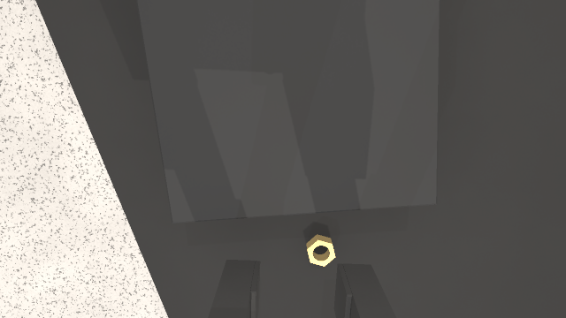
**how far the nut from gripper fingers
Tell me briefly.**
Something like 1.3 inches.

**Is the gripper lined up with the surface at [242, 219] to within 0.6 inches?**
nope

**How far are you from the surface at [129, 77]? Measure from the fingertips. Tell me briefly.**
I'd put it at 4.8 inches.

**Find the distance between the surface at [72, 250] and the camera. Tell me briefly.**
About 7.3 inches.

**How far should you strafe to line up with the surface at [72, 250]? Tell me briefly.**
It's 4.6 inches left.

**3 inches forward along the gripper axis — would that still leave it short of the surface at [242, 219]?**
nope

